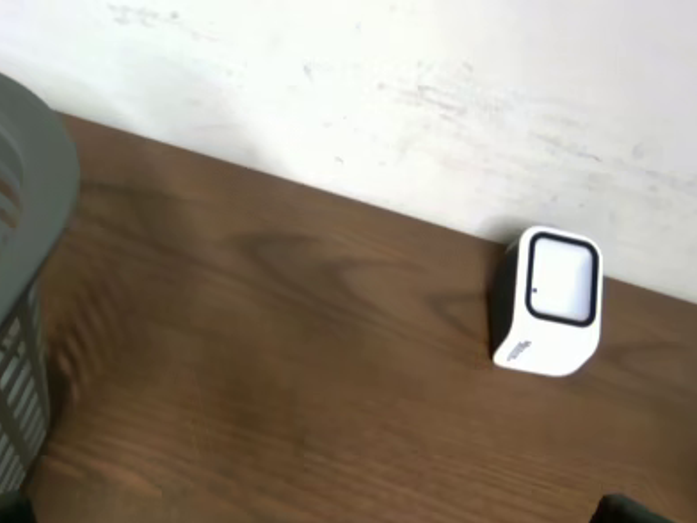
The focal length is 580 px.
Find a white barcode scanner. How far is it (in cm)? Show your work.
Location: (546, 287)
Endpoints: (541, 373), (549, 228)
Apparent span = sqrt((549 - 541)^2 + (373 - 228)^2) = 145 px
Physical span ≈ 14.0 cm
Distance = focal length * physical span / apparent span = 580 * 14.0 / 145 = 56.0 cm
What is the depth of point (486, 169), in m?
0.571
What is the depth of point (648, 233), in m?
0.598
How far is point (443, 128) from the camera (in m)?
0.541
